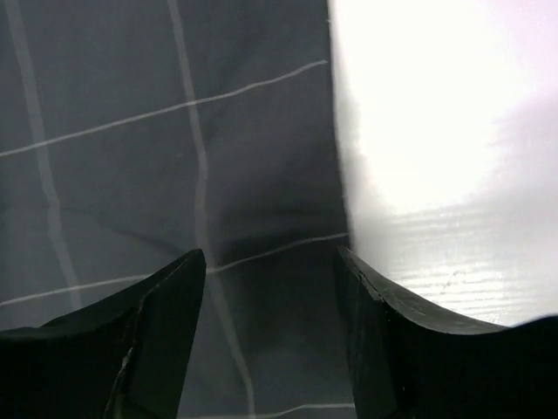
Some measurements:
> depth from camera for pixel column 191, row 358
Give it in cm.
Roughly 19.5 cm from the viewpoint.
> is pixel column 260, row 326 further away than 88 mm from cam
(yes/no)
Yes
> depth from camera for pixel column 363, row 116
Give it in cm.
Maybe 16.6 cm.
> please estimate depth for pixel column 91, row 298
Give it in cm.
The camera is 20.3 cm from pixel column 91, row 298.
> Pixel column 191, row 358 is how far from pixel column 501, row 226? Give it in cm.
Best guess: 17.6 cm.
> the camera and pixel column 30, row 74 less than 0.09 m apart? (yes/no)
No
